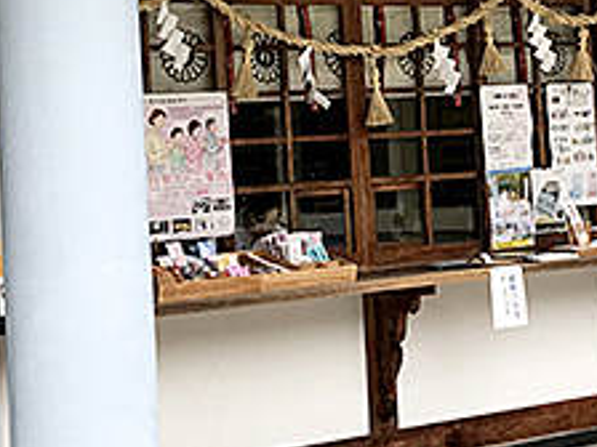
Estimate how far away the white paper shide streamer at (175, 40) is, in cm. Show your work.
Edges: (159, 5), (183, 69)
Physical size ≈ 26.0 cm
Size in pixels = √((183 - 159)² + (69 - 5)²) = 68 px
Focal length ≈ 1620 px
Distance from the camera = focal length × physical size / size in pixels = 1620 × 26.0 / 68 = 619.4 cm
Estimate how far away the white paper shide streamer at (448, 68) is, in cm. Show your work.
Edges: (433, 45), (457, 92)
Physical size ≈ 22.6 cm
Size in pixels = √((457 - 433)² + (92 - 45)²) = 53 px
Distance from the camera = focal length × physical size / size in pixels = 1620 × 22.6 / 53 = 690.8 cm
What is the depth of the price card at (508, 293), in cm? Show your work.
Edges: (505, 265), (511, 329)
Physical size ≈ 26.3 cm
Size in pixels = √((511 - 505)² + (329 - 265)²) = 64 px
Distance from the camera = focal length × physical size / size in pixels = 1620 × 26.3 / 64 = 665.7 cm
